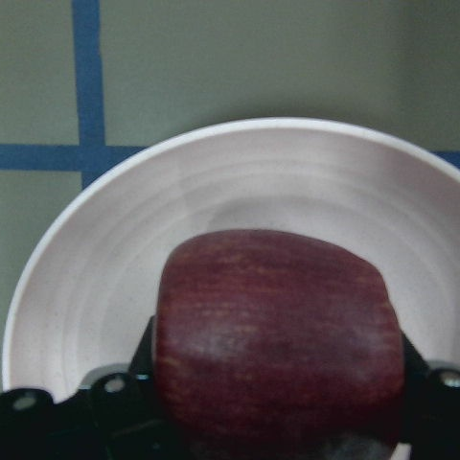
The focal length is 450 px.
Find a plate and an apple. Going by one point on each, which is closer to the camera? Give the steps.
Plate: pixel (348, 186), depth ~ 15.0 cm
Apple: pixel (278, 342), depth ~ 10.3 cm
Compare the depths: 10.3 < 15.0
Closer to the camera: apple
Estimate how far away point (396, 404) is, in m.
0.105
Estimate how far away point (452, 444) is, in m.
0.076
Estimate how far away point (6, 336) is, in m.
0.154
